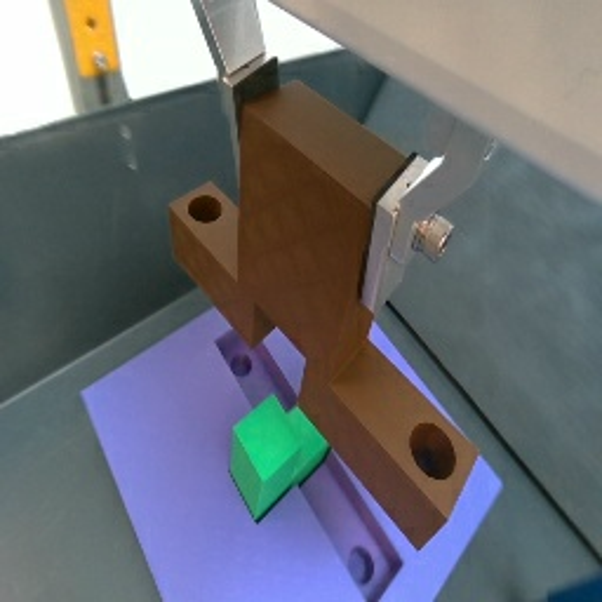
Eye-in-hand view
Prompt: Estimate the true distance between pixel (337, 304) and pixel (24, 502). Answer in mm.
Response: 278 mm or so.

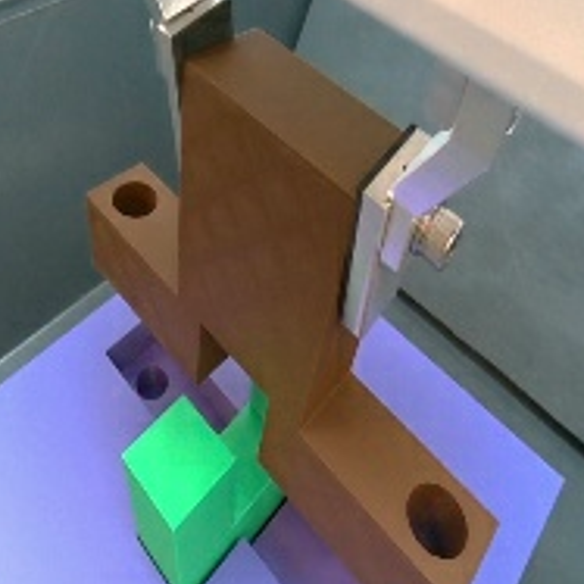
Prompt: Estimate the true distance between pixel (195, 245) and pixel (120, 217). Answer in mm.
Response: 55 mm or so.

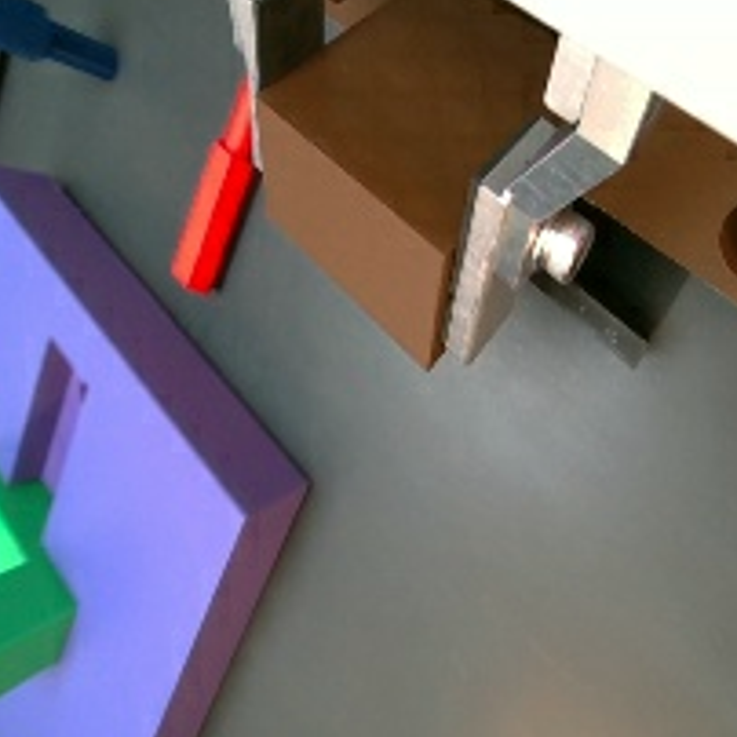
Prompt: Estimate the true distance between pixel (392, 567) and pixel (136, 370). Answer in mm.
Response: 134 mm or so.

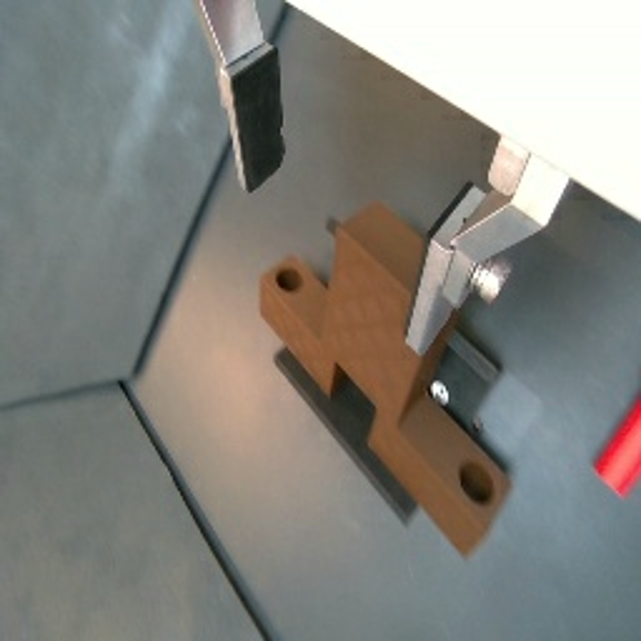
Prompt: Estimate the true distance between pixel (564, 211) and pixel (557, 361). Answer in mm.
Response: 66 mm or so.

